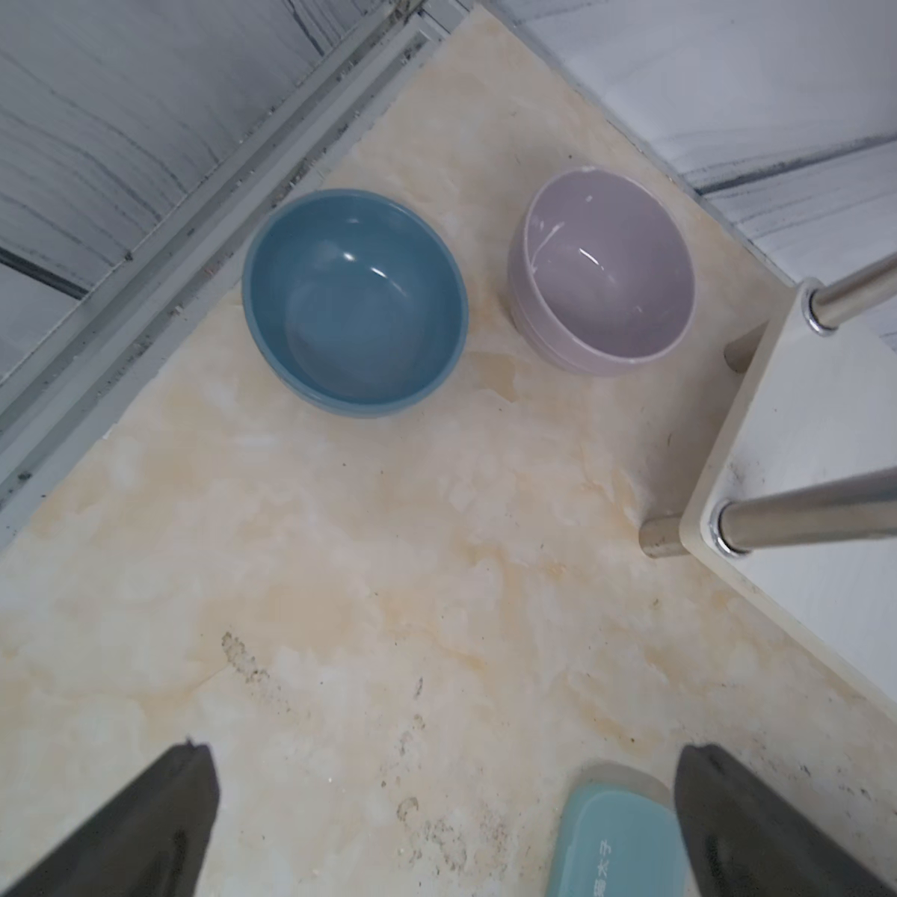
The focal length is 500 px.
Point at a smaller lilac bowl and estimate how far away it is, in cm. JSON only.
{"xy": [599, 259], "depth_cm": 32.3}
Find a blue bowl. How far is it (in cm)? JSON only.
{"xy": [355, 297], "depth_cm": 29.5}
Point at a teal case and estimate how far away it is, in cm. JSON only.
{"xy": [619, 854], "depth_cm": 28.6}
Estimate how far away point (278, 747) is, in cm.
24.9
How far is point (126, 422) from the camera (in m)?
0.257
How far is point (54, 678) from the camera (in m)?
0.229
